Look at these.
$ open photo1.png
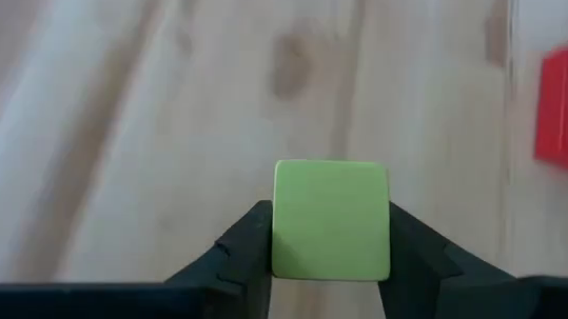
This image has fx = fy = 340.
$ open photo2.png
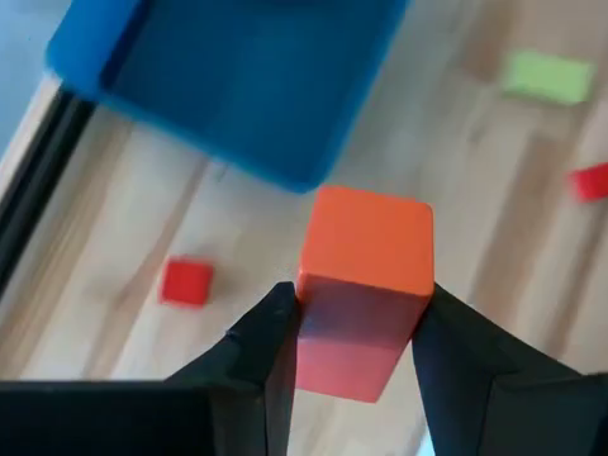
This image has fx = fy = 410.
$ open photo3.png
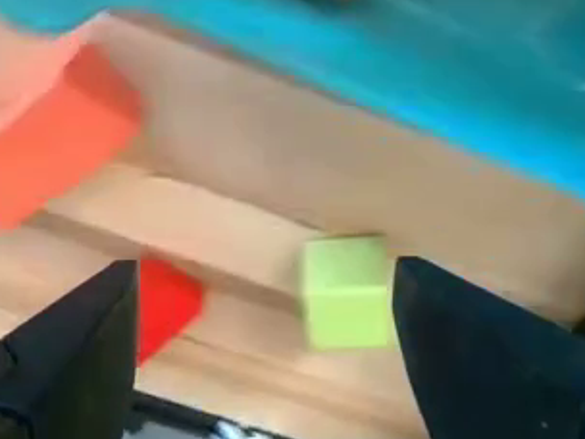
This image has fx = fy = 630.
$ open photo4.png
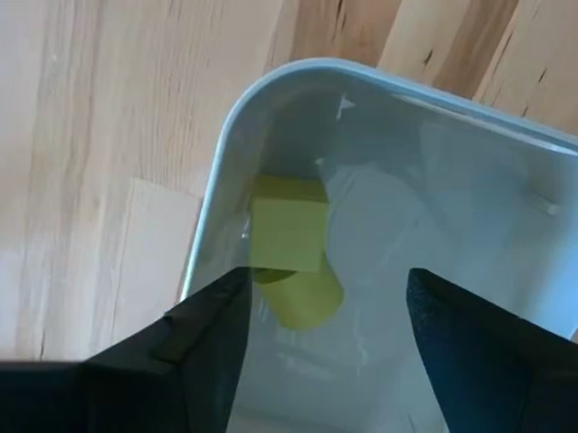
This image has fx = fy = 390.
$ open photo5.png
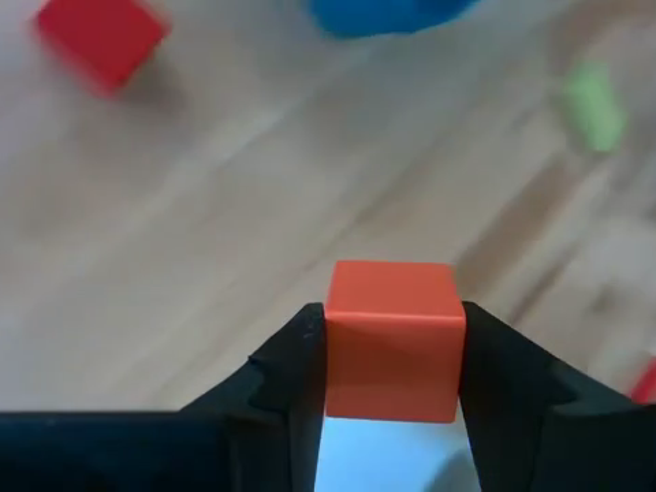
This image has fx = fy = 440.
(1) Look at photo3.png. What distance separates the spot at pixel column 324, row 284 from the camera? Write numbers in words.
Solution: twenty-three centimetres
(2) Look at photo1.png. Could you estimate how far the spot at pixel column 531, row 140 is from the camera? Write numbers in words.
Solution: seventeen centimetres
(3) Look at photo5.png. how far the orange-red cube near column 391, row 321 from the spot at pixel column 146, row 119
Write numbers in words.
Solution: fourteen centimetres
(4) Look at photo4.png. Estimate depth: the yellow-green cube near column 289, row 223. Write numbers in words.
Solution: fifteen centimetres
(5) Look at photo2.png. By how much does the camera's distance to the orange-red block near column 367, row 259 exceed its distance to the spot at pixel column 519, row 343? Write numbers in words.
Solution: two centimetres
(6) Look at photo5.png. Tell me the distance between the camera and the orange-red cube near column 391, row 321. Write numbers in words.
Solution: nine centimetres
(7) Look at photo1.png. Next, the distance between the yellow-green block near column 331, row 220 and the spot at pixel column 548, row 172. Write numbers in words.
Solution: fifteen centimetres
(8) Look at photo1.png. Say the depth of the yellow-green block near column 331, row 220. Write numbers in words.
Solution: nine centimetres
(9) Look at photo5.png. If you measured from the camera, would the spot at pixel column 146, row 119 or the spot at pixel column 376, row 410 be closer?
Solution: the spot at pixel column 376, row 410
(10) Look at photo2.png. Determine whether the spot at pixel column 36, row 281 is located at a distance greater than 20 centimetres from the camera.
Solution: yes
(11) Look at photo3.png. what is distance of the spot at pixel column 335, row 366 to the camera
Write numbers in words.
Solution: twenty-nine centimetres
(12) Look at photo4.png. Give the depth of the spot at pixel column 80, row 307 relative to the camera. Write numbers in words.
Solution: twenty centimetres
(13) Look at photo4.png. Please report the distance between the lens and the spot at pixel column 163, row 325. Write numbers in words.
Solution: seven centimetres
